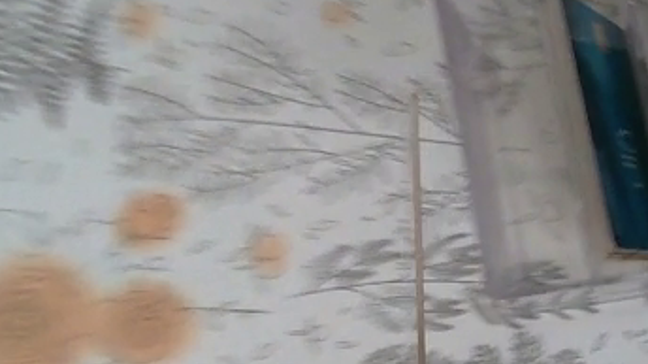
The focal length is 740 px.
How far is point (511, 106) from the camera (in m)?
0.289
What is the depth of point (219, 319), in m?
0.266
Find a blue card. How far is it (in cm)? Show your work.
Location: (622, 134)
Edges: (590, 127), (645, 115)
Apparent size = √((645 − 590)² + (127 − 115)²) = 56 px
Actual size ≈ 1.9 cm
Distance = focal length × actual size ÷ apparent size = 740 × 1.9 ÷ 56 = 25.1 cm
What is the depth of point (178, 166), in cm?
27.8
